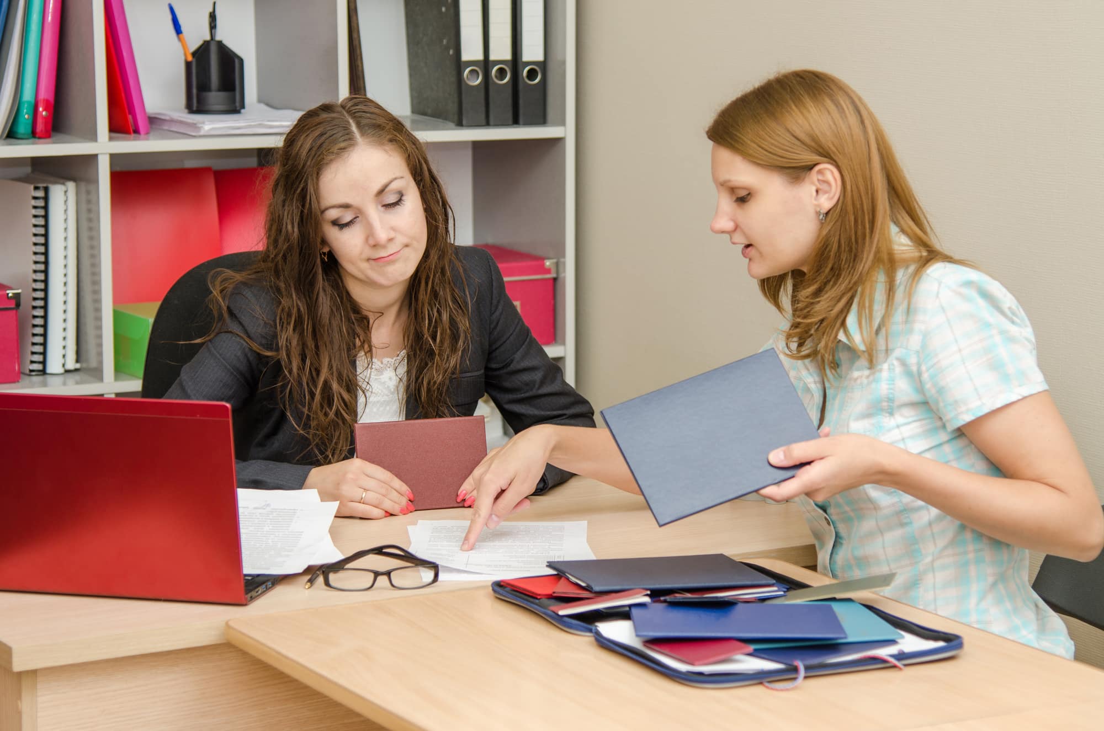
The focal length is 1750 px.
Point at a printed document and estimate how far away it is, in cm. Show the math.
Position in the image: (498, 547)
Opposite edges: (412, 549), (588, 547)
Apparent size = √((588 − 412)² + (549 − 547)²) = 176 px
True size ≈ 18.6 cm
Depth = focal length × true size / apparent size = 1750 × 18.6 / 176 = 184.9 cm
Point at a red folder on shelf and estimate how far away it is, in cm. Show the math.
Position in the image: (160, 229)
Opposite edges: (128, 302), (186, 168)
Apparent size = √((186 − 128)² + (302 − 168)²) = 146 px
True size ≈ 23.8 cm
Depth = focal length × true size / apparent size = 1750 × 23.8 / 146 = 285.3 cm
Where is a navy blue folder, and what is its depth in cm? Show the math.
Position in the image: (660, 573)
Opposite edges: (547, 564), (773, 580)
Apparent size = √((773 − 547)² + (580 − 564)²) = 227 px
True size ≈ 21.7 cm
Depth = focal length × true size / apparent size = 1750 × 21.7 / 227 = 167.3 cm
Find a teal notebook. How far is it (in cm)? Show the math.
Position in the image: (851, 624)
Opposite edges: (747, 643), (887, 622)
Apparent size = √((887 − 747)² + (643 − 622)²) = 142 px
True size ≈ 12.7 cm
Depth = focal length × true size / apparent size = 1750 × 12.7 / 142 = 156.5 cm
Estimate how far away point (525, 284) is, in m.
3.025
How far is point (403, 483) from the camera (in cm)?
197.4
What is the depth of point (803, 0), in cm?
238.4
